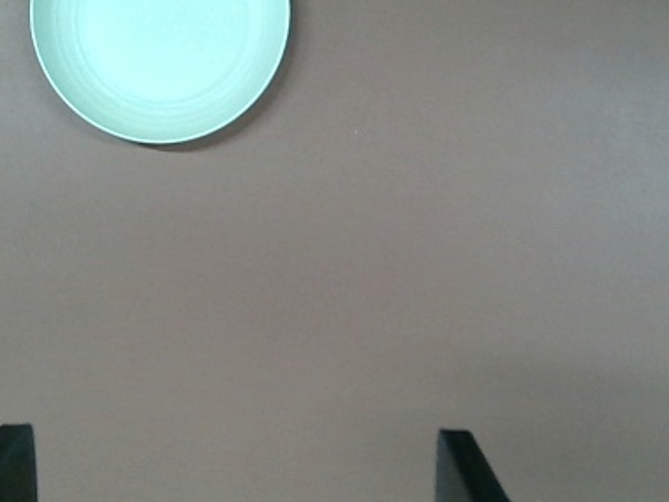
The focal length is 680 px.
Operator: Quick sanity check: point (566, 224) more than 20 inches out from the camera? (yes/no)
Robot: Yes.
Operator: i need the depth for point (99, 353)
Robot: 62.4 centimetres.
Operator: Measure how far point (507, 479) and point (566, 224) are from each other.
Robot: 24.1 centimetres.
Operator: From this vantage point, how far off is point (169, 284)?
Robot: 61.9 centimetres.
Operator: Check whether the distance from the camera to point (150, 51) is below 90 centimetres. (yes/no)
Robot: Yes.
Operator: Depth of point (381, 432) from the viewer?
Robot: 64.6 centimetres.
